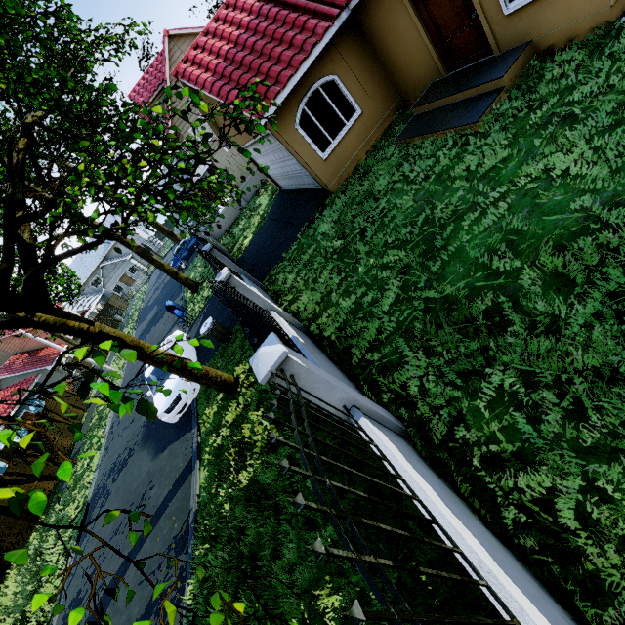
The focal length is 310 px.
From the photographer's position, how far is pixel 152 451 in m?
10.8

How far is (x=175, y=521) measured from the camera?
7.55 meters

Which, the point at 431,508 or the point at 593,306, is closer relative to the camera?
the point at 431,508

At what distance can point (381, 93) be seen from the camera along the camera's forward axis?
1024 cm

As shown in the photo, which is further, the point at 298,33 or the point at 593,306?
the point at 298,33

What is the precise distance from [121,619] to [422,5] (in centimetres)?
1594

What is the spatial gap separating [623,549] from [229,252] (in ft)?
57.2

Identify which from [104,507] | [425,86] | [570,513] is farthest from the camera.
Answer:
[104,507]

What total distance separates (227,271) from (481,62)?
8.03 m

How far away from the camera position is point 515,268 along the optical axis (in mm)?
4711

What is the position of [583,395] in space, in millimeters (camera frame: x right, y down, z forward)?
(2690, 829, 3102)

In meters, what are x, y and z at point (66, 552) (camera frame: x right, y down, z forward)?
(-8.98, 8.76, 11.42)

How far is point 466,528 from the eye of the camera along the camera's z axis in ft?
8.95

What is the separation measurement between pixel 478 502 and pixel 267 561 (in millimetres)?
3399

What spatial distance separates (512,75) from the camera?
6773 mm

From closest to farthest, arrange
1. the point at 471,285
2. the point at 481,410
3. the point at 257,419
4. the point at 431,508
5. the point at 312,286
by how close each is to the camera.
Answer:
the point at 431,508 → the point at 481,410 → the point at 471,285 → the point at 257,419 → the point at 312,286

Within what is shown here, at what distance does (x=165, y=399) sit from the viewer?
10.2m

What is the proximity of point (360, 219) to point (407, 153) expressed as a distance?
7.85 ft

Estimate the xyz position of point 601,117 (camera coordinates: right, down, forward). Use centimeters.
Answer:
(448, -302, 485)

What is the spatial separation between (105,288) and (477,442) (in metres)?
58.7

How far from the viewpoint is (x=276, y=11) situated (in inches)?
364

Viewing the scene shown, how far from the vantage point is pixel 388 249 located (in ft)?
23.9

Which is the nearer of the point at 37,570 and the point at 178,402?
the point at 178,402
